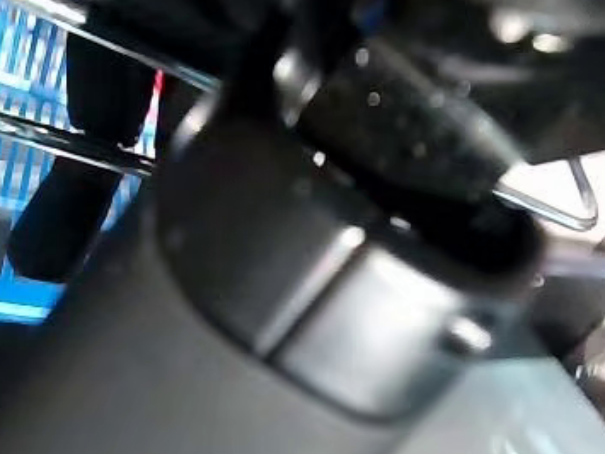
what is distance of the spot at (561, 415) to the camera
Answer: 117.7 centimeters.
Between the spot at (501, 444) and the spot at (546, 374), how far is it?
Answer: 33.1 centimeters.
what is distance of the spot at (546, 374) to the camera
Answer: 126.5 centimeters.
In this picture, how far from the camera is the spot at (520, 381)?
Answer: 119.7 centimeters.
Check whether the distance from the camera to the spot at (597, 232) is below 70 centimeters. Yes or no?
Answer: No.
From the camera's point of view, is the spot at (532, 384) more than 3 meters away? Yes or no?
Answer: No.
